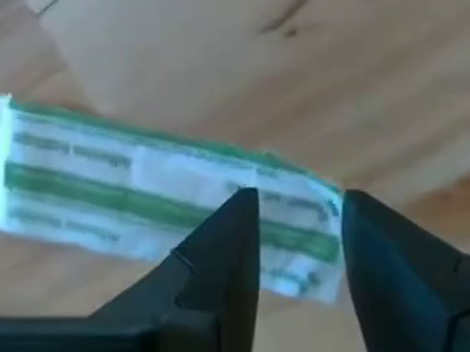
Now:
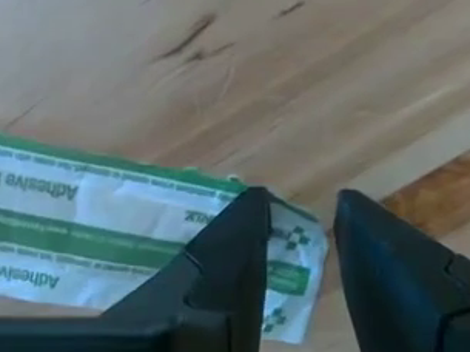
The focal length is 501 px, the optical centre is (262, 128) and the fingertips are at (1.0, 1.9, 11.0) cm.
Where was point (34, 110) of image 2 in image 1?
[141, 75]
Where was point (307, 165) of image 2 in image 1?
[387, 141]
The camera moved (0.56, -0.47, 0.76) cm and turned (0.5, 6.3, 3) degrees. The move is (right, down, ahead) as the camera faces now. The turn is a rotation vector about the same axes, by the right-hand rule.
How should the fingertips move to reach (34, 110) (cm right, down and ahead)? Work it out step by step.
Match in image 1: (141, 75)
Lens distortion: small
With the camera's turn undone = (141, 75) rotated by (-0.5, -6.3, -3) degrees = (78, 86)
Parallax in x = 78 - 34 = 44 px
Pixels from centre = 78 - 262 = -184 px
Depth = (focal length * move right - pixels from centre * move ahead) / parallax = (501 * 0.56 - (-184) * 0.76) / 44 = (280.56 - (-139.84)) / 44 = 420.4 / 44 = 9.6 cm
Right of the camera = (x - centre x) * depth / focal length = (34 - 262) * 9.6 / 501 = -4.4 cm
Down from the camera = (y - centre y) * depth / focal length = (110 - 128) * 9.6 / 501 = -0.3 cm
From the fingertips = (right, down, depth) - fingertips = (-4.4, -0.3, 9.6) - (1.0, 1.9, 11.0) = (-5.4, -2.2, -1.4) cm
Between the fingers? no
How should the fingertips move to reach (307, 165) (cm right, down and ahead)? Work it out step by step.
Match in image 1: (387, 141)
Lens distortion: small
With the camera's turn undone = (387, 141) rotated by (-0.5, -6.3, -3) degrees = (330, 140)
Parallax in y = 140 - 165 = -25 px
Pixels from centre = 140 - 128 = 12 px
Depth = (focal length * move down - pixels from centre * move ahead) / parallax = (501 * (-0.47) - 12 * 0.76) / (-25) = (-235.47 - 9.12) / (-25) = -244.59 / (-25) = 9.8 cm
Right of the camera = (x - centre x) * depth / focal length = (307 - 262) * 9.8 / 501 = 0.9 cm
Down from the camera = (y - centre y) * depth / focal length = (165 - 128) * 9.8 / 501 = 0.7 cm
From the fingertips = (right, down, depth) - fingertips = (0.9, 0.7, 9.8) - (1.0, 1.9, 11.0) = (-0.1, -1.2, -1.2) cm
Between the fingers? maybe
